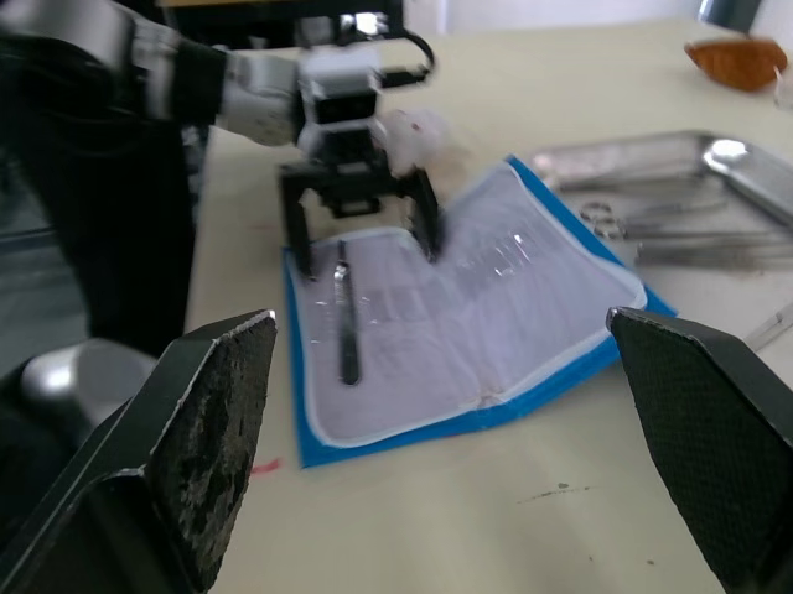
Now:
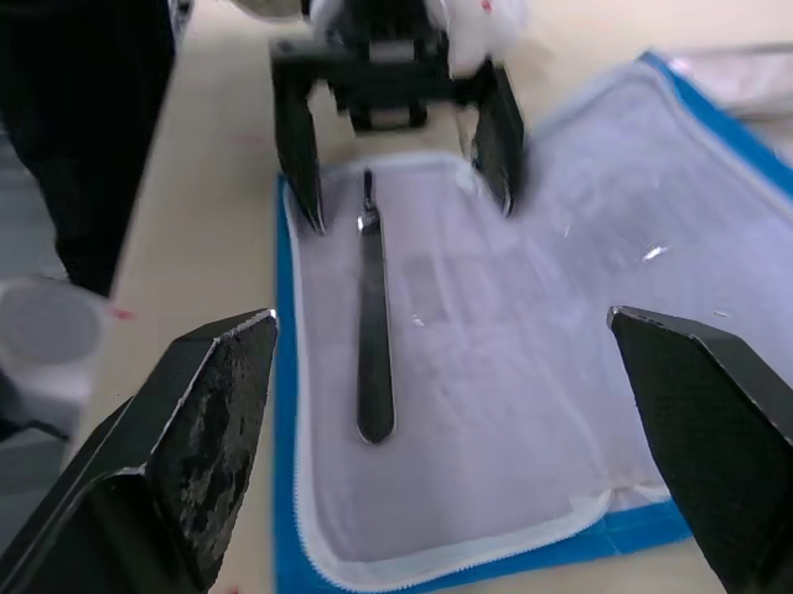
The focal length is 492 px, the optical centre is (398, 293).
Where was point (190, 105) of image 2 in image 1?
[220, 207]
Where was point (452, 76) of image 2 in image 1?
[395, 175]
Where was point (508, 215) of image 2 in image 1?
[430, 261]
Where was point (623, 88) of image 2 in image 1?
[494, 179]
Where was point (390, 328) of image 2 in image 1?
[358, 329]
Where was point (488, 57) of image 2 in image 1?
[414, 164]
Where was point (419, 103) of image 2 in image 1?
[373, 197]
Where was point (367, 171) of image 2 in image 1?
[340, 241]
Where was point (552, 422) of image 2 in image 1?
[449, 368]
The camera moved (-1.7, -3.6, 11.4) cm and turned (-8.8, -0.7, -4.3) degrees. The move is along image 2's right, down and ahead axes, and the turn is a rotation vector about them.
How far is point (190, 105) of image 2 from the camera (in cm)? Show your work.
In image 1: (220, 207)
Lens distortion: small
Corrected for the turn = (220, 207) rotated by (8.8, 0.7, 4.3) degrees = (230, 113)
Disparity in x = 230 - 190 = 40 px
Pixels from centre = 230 - 398 = -168 px
Depth = (focal length * move right - pixels from centre * move ahead) / disparity = (492 * (-1.7) - (-168) * 11.4) / 40 = (-836.4 - (-1915.2)) / 40 = 1078.8 / 40 = 27.0 cm
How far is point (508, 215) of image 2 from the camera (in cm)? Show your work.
In image 1: (430, 261)
Lens distortion: small
Corrected for the turn = (430, 261) rotated by (8.8, 0.7, 4.3) degrees = (442, 187)
Disparity in x = 442 - 508 = -66 px
Pixels from centre = 442 - 398 = 44 px
Depth = (focal length * move right - pixels from centre * move ahead) / disparity = (492 * (-1.7) - 44 * 11.4) / (-66) = (-836.4 - 501.6) / (-66) = -1338 / (-66) = 20.3 cm
